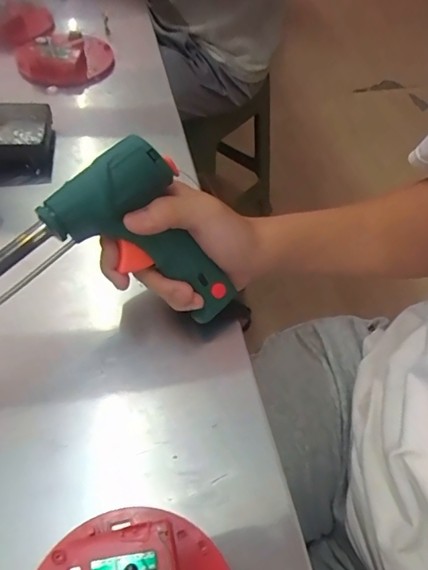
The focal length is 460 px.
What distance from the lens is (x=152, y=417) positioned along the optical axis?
330 mm

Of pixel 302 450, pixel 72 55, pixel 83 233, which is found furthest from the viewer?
pixel 72 55

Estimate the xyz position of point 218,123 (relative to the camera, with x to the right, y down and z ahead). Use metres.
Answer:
(0.010, -0.363, 1.028)

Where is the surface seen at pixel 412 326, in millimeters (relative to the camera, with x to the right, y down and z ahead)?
(198, 41, 457)

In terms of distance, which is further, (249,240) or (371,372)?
(371,372)

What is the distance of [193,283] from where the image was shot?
350 millimetres

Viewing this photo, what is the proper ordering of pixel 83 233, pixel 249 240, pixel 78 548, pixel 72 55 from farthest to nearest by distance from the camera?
pixel 72 55
pixel 249 240
pixel 83 233
pixel 78 548

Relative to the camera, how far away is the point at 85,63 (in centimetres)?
58.6

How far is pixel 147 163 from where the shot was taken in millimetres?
308

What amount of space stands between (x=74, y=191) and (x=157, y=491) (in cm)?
20.6

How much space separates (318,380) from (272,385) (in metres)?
0.054

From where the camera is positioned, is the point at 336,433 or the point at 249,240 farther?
the point at 336,433

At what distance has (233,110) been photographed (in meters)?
1.032

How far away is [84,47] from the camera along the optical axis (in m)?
0.589

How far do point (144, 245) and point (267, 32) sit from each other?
691 millimetres

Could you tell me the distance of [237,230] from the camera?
348mm

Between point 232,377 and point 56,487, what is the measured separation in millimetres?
143

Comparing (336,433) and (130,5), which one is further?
(130,5)

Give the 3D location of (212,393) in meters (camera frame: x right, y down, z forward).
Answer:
(-0.001, 0.083, 0.346)

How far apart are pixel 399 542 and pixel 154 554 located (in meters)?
0.187

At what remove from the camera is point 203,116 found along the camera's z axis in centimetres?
96.0

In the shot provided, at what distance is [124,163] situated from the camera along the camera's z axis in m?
0.305

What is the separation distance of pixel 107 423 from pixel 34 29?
607 millimetres
